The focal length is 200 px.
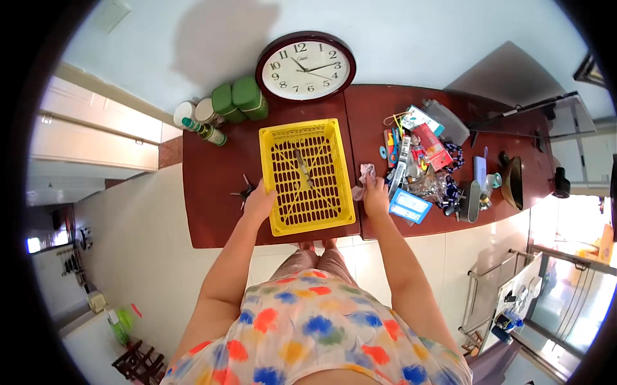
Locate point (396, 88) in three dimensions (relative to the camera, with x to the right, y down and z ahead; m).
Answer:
(0.264, -0.419, 0.630)

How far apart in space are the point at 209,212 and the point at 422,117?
830mm

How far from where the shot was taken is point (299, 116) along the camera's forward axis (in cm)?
63.8

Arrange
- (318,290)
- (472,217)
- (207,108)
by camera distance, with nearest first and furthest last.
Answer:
1. (318,290)
2. (207,108)
3. (472,217)

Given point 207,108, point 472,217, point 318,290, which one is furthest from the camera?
point 472,217

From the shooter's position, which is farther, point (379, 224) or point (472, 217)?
point (472, 217)

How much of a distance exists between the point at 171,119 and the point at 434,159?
0.907 m

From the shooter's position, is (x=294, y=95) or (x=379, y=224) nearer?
(x=379, y=224)

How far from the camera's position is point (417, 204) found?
24.17 inches

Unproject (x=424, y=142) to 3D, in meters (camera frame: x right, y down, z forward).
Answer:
(0.325, -0.188, 0.578)

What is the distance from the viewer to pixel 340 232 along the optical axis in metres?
0.664

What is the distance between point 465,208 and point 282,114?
2.524 feet

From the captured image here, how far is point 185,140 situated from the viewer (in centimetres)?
61.3

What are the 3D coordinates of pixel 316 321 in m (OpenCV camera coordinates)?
(-0.015, 0.180, 0.250)

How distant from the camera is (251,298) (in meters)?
0.304

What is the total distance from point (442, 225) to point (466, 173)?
0.254 meters

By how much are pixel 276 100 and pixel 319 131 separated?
190 millimetres

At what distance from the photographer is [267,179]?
20.13 inches

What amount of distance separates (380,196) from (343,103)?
0.346 m

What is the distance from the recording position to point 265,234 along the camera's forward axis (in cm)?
63.8

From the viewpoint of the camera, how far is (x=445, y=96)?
64.6cm

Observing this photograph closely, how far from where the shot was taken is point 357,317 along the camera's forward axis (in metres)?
0.266
